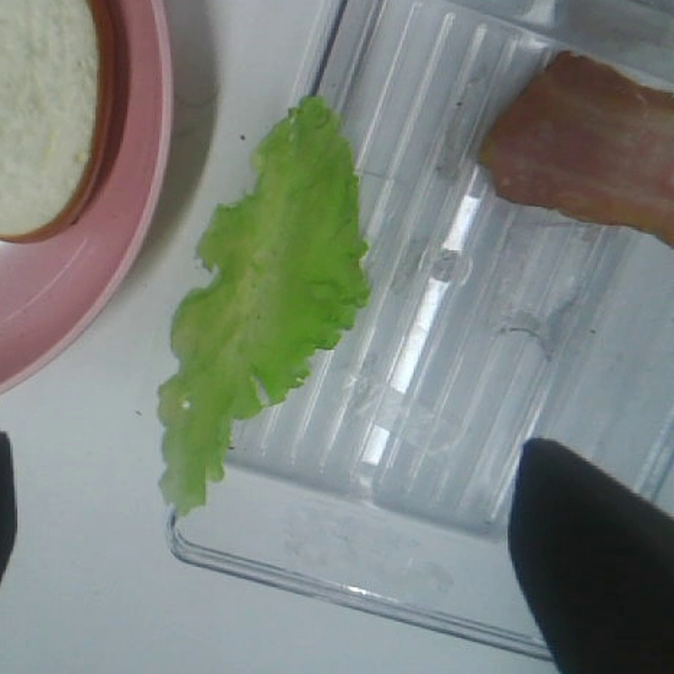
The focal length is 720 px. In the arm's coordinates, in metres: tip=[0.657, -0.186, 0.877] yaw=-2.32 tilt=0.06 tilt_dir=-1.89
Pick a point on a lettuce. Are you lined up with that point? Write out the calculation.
Lettuce: pixel (284, 250)
Where the gripper would land: (252, 348)
Offset right in the picture ≈ 0.011 m
Offset up in the picture ≈ 0.017 m
Picture right, in the arm's axes = (cos(yaw), sin(yaw)) = (cos(-2.32), sin(-2.32)) = (-0.681, -0.732)
Picture up, in the arm's axes = (-sin(yaw), cos(yaw)) = (0.732, -0.681)
Move = offset right × picture right + offset up × picture up = 0.011 × (-0.681, -0.732) + 0.017 × (0.732, -0.681) = (0.005, -0.020) m
Goal = tip + move = (0.657, -0.186) + (0.005, -0.020) = (0.662, -0.206) m
Length of the move = √(0.005² + (-0.020)²) = 0.021 m
Lined up (within 0.02 m)? 0.021 ≥ 0.02, so no
